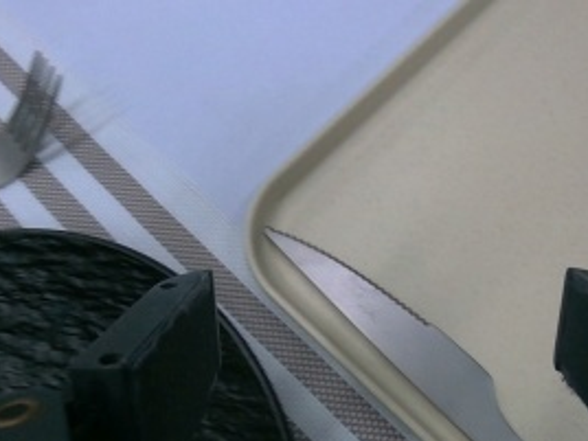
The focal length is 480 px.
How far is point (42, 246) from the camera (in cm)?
16.6
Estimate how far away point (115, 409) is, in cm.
6.6
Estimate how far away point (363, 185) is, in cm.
19.6
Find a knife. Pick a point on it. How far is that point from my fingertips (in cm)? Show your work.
Where the fingertips would meet: pixel (391, 295), depth ~ 11.4 cm
Knife: pixel (402, 338), depth ~ 17.4 cm
Forward = object depth - fingertip depth = 17.4 - 11.4 = 6.0 cm
Right of the fingertips ~ 0.9 cm
Down from the fingertips ~ 2.0 cm
Straight-line distance = sqrt(forward**2 + right**2 + down**2) = sqrt(6.0**2 + 0.9**2 + 2.0**2) = 6.4 cm
